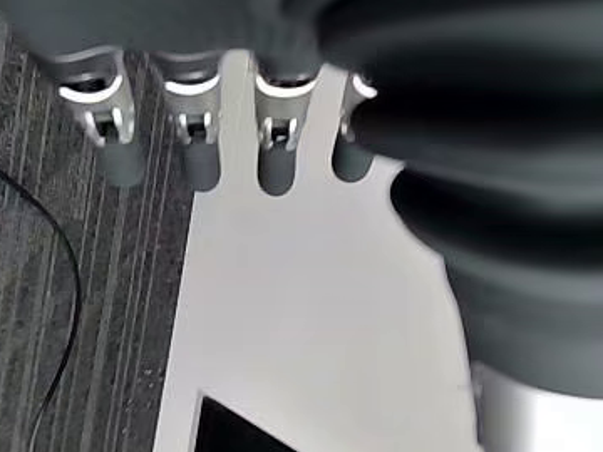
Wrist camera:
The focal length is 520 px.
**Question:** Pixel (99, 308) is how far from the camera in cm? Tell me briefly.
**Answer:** 63.9 cm, roughly.

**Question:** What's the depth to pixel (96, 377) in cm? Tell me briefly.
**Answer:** Estimated at 64.1 cm.

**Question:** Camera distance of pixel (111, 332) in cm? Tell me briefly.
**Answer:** Its depth is about 64.8 cm.

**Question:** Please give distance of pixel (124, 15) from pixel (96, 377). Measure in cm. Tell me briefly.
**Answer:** Close to 64.2 cm.

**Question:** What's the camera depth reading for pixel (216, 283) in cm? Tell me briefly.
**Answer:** The camera is 71.9 cm from pixel (216, 283).

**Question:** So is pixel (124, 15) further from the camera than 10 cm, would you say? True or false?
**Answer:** false

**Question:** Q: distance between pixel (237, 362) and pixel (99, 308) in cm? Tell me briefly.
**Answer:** roughly 18.4 cm

